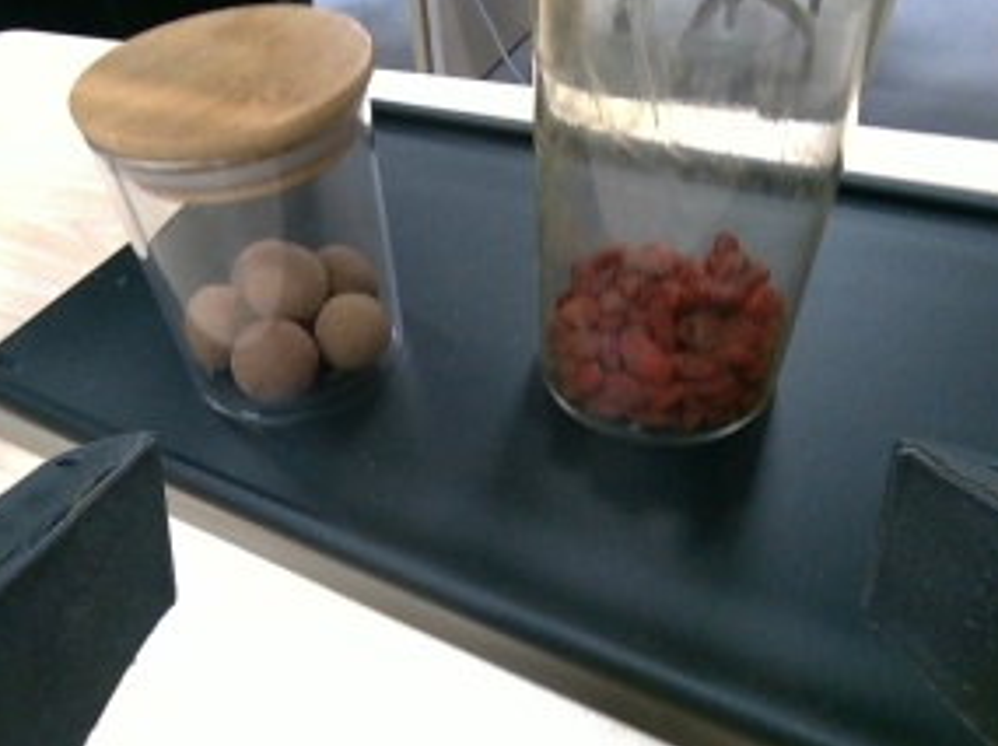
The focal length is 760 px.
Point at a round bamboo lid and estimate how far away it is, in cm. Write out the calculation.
Location: (218, 92)
Endpoints: (78, 122), (368, 57)
Size in pixels = √((368 - 78)² + (122 - 57)²) = 297 px
Actual size ≈ 6.3 cm
Distance = focal length × actual size / size in pixels = 760 × 6.3 / 297 = 16.1 cm
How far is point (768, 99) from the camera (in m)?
0.132
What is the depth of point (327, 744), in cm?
15.9
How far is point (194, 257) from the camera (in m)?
0.174
